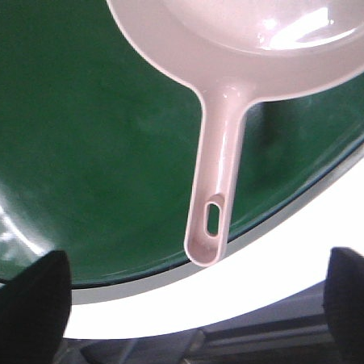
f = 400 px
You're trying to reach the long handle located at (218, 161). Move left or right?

Hmm, right.

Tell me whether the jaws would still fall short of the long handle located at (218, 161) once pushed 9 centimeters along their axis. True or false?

True

